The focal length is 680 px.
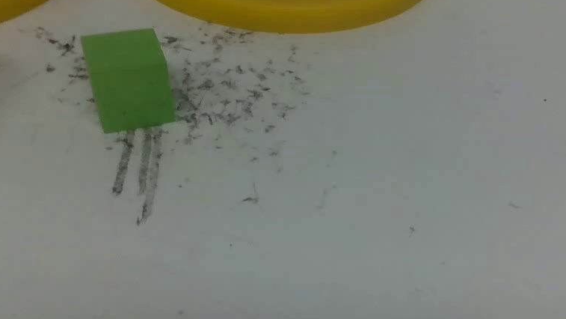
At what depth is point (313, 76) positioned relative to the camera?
382 mm

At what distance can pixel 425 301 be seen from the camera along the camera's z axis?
0.856ft

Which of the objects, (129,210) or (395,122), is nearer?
(129,210)

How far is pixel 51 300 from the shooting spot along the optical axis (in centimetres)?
26.1

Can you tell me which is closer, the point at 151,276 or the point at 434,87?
the point at 151,276

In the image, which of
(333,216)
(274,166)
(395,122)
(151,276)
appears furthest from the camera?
(395,122)

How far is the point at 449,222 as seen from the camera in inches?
11.60

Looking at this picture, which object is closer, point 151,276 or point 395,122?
point 151,276

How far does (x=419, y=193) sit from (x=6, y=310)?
6.96 inches

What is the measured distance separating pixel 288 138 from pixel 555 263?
5.48 inches

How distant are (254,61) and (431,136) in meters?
0.11

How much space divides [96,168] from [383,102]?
0.490 feet

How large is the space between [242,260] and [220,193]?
4.1 cm

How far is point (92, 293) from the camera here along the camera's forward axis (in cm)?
26.4

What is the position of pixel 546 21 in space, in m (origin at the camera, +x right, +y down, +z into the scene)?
(0.171, -0.090, 0.437)

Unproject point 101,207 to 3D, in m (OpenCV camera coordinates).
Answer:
(-0.078, 0.021, 0.300)

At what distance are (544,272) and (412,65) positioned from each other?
161 millimetres

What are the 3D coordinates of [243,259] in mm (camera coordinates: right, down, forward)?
(-16, 41, 277)

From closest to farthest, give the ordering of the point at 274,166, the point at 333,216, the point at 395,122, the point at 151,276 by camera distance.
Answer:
the point at 151,276, the point at 333,216, the point at 274,166, the point at 395,122

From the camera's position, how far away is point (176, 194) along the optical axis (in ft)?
1.01

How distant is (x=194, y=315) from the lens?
0.26 metres

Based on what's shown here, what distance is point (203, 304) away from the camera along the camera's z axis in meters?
0.26

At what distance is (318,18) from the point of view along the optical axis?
1.349 feet
